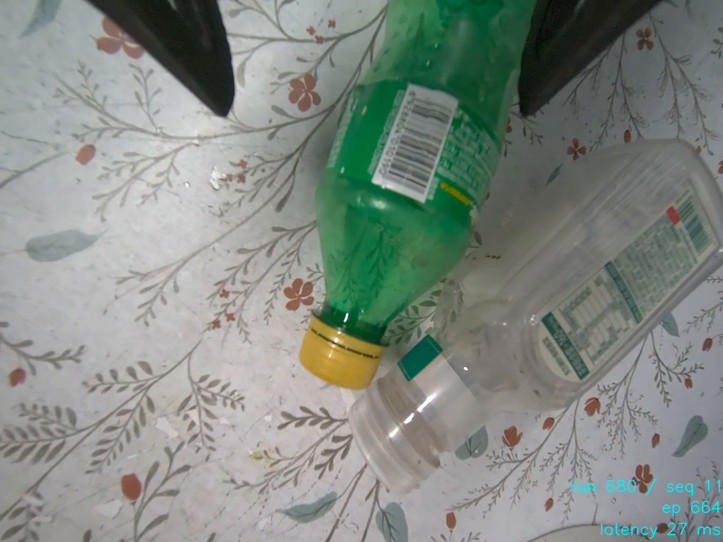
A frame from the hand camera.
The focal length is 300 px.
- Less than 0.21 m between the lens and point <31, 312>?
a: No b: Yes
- b
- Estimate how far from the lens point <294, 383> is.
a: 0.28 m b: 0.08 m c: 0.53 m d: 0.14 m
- d
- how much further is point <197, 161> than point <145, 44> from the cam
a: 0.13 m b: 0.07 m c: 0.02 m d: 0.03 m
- b
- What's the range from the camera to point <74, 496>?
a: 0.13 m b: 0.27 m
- a
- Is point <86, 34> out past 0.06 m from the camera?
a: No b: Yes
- b
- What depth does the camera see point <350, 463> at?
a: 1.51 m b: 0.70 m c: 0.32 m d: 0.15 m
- d
